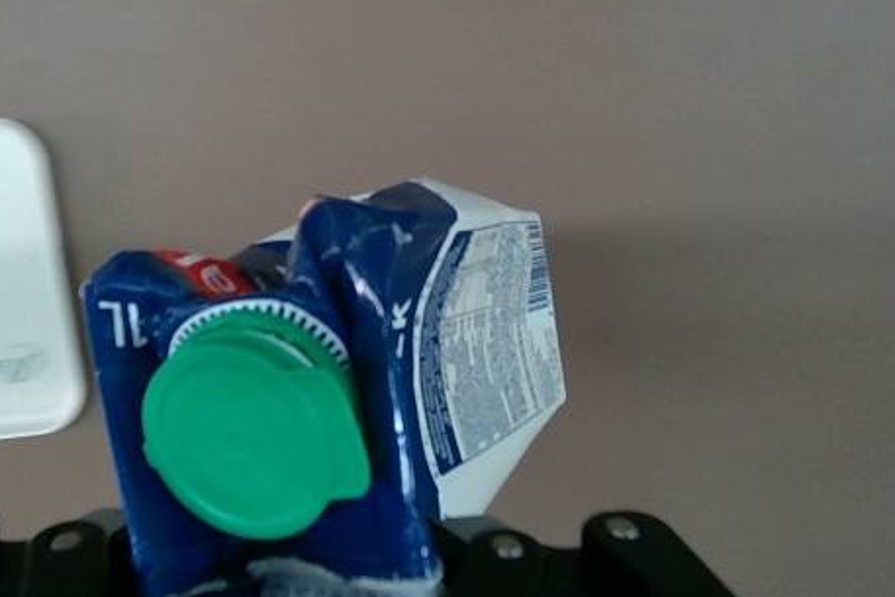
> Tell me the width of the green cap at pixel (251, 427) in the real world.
Around 2.8 cm, I'd say.
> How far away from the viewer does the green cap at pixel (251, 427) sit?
Around 9.4 cm.
